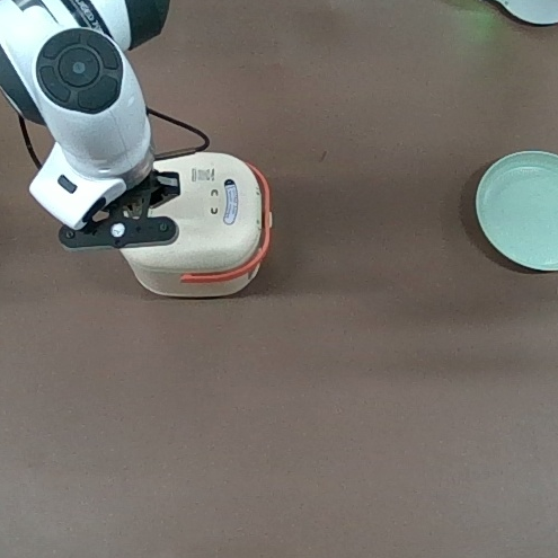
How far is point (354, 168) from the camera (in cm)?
118.7
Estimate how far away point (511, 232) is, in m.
1.14
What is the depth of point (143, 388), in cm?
107.2
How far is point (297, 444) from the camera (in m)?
1.04
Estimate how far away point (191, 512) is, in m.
1.01
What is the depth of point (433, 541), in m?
0.99
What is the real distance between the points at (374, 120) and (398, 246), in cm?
22.3
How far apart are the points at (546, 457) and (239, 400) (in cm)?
42.9
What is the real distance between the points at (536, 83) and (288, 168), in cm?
44.3
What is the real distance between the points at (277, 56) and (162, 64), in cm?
19.5
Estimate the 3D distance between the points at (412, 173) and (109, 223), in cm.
60.6
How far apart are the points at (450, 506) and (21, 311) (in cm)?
67.3
